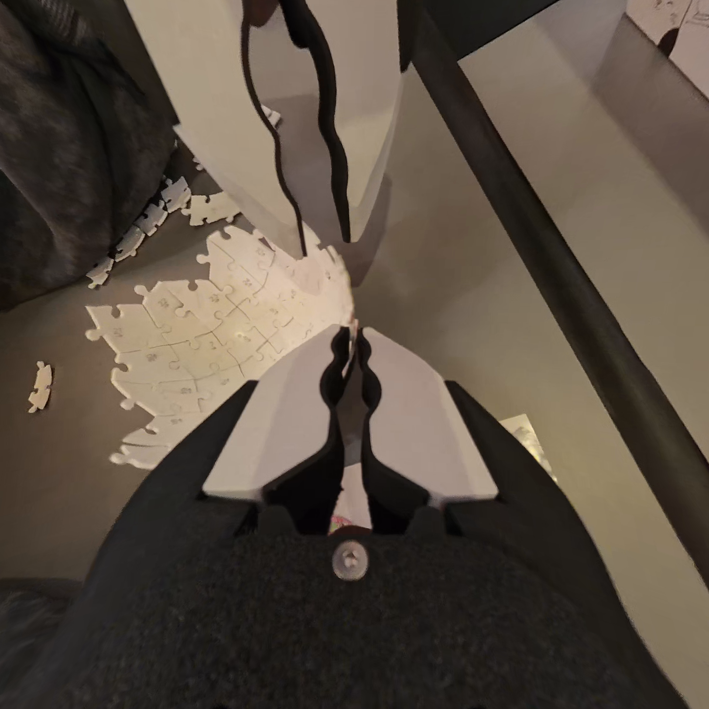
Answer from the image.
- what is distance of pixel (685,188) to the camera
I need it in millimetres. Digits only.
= 150
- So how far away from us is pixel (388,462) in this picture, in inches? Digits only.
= 2.7
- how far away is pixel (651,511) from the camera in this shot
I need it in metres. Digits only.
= 0.130
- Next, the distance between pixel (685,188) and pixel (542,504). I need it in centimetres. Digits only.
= 19.3
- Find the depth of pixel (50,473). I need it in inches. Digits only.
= 9.9
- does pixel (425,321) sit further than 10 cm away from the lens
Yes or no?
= yes
